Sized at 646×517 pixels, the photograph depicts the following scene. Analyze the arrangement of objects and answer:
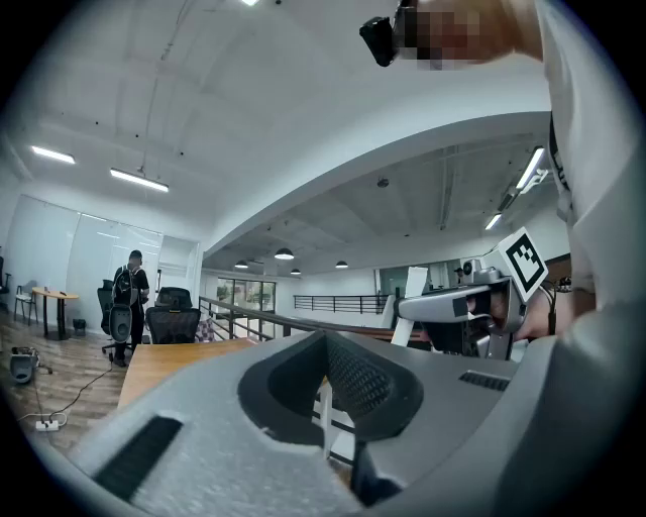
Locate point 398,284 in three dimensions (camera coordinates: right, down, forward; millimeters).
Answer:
(3401, 1215, 6440)

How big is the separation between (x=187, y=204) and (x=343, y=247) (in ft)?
20.560

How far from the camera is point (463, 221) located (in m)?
4.531

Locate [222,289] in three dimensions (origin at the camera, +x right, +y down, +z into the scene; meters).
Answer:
(-4.607, 1.460, 6.168)

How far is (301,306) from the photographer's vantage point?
26.159 ft

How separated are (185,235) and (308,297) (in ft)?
20.135

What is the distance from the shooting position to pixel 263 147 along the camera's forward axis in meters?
2.309

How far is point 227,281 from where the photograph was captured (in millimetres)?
6394

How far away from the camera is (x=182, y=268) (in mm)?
3310

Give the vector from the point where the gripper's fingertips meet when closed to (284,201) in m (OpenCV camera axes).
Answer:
(-0.426, -0.656, 1.441)

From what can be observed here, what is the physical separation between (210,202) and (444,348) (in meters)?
4.871

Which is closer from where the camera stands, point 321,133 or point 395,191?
point 321,133

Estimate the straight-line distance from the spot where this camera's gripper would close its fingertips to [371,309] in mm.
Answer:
7192

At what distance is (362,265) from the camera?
6833 millimetres

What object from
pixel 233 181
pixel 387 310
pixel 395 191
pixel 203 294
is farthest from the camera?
pixel 203 294

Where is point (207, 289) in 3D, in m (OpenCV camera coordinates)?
(-4.951, 1.364, 5.536)

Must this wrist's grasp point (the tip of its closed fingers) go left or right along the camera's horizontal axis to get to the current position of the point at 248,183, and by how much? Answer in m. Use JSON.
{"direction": "left", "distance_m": 1.290}

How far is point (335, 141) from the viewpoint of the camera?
1.203 meters

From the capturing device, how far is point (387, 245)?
645.0cm

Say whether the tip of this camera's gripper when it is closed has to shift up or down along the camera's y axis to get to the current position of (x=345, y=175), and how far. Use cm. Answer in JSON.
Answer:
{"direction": "up", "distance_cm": 75.2}

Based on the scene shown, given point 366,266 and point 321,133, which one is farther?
point 366,266

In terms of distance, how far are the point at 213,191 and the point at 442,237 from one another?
8.104m

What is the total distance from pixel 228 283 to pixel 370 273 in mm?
6637

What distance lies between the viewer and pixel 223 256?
5.924 meters

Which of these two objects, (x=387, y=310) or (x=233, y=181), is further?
(x=387, y=310)

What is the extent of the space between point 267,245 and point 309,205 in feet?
11.644

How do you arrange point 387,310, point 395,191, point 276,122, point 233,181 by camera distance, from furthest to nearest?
point 387,310
point 395,191
point 233,181
point 276,122
